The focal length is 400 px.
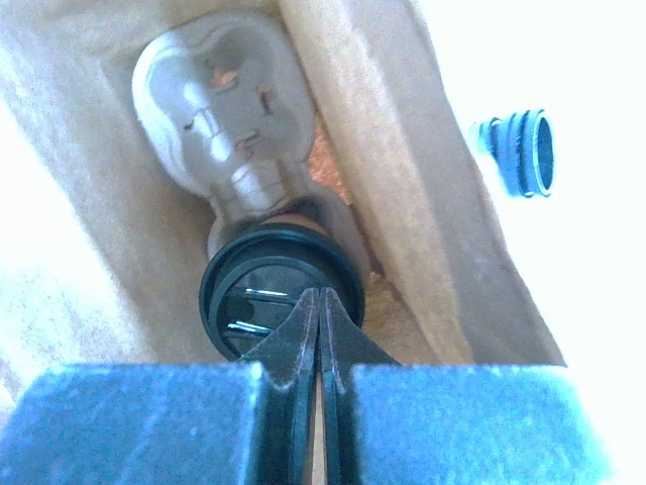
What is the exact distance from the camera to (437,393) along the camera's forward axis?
0.033m

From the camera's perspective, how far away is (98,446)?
0.099 ft

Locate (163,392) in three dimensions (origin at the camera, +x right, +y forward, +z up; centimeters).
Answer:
(-1.3, 3.3, -1.2)

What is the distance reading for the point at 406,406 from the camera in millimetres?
32

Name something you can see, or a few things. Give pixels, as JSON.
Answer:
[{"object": "takeout coffee", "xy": [252, 304]}]

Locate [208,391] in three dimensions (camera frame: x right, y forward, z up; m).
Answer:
(-0.010, 0.033, -0.012)

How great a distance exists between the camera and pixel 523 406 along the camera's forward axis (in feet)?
0.105

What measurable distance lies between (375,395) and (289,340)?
0.064m

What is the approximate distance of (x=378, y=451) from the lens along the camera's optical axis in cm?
3.0

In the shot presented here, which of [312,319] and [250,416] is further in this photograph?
[312,319]

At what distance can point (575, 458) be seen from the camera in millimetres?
30

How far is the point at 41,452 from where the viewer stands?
30mm

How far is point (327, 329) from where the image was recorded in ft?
0.337

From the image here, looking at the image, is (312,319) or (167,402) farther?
(312,319)

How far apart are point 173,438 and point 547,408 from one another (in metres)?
0.030

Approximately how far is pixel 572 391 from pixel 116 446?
3.7 cm
